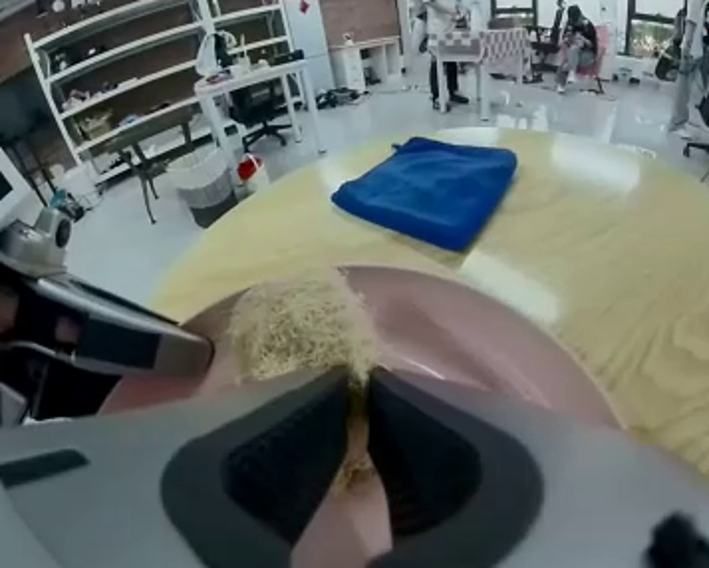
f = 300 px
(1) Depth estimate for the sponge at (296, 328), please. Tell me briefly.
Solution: From the viewpoint of this photo, the sponge at (296, 328) is 5.2 in away.
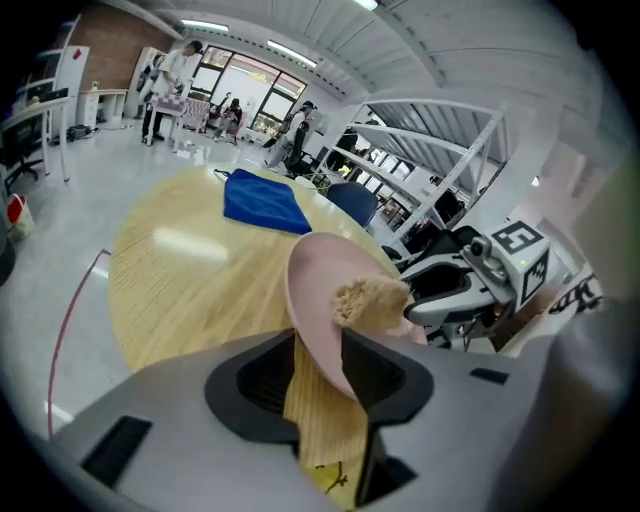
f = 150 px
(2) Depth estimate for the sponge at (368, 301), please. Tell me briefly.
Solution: From the viewpoint of this photo, the sponge at (368, 301) is 5.7 in away.
